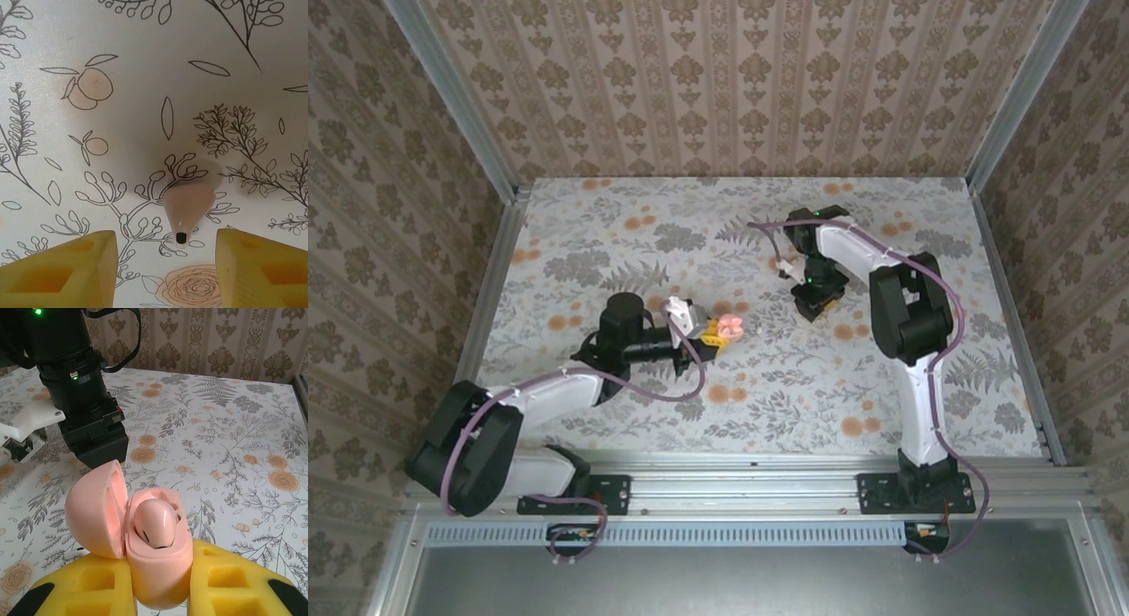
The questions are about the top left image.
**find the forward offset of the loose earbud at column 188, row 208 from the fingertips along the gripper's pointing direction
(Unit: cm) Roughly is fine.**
Something like 1 cm.

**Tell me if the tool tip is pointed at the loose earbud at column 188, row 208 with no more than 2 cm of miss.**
yes

